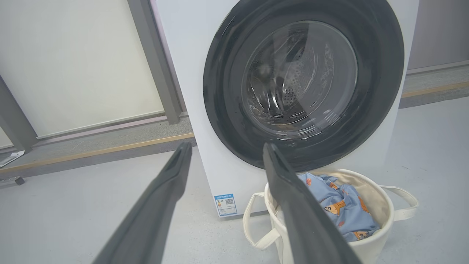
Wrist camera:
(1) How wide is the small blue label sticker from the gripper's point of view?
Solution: 6.4 centimetres
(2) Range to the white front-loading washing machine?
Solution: 46.4 centimetres
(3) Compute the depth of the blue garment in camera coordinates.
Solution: 45.1 centimetres
